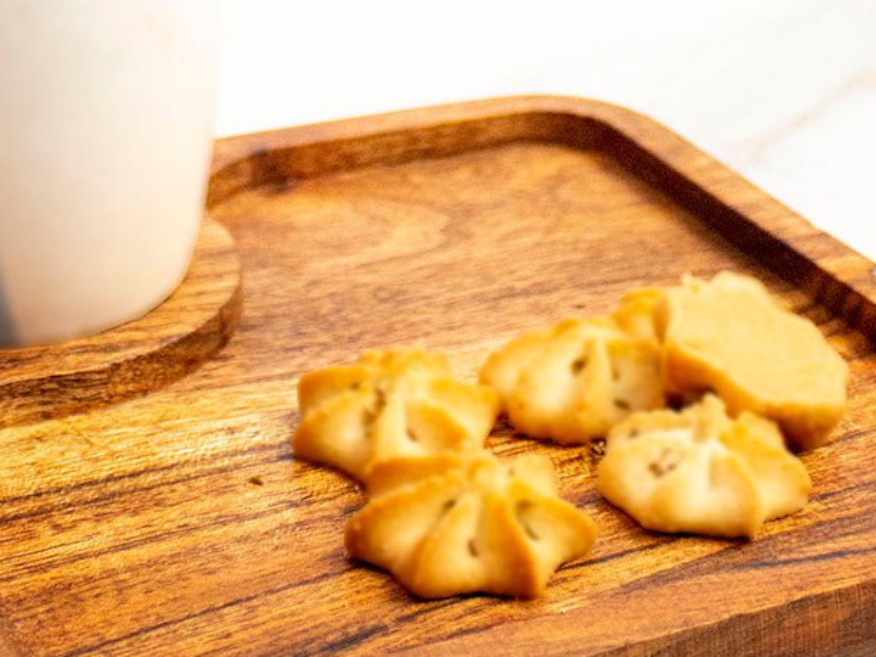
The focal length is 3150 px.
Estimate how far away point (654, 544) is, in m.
0.50
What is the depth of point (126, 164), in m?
0.53
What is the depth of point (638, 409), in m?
0.53
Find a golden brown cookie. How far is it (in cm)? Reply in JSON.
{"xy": [466, 524], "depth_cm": 48.2}
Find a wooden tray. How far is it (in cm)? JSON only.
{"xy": [232, 574], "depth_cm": 49.0}
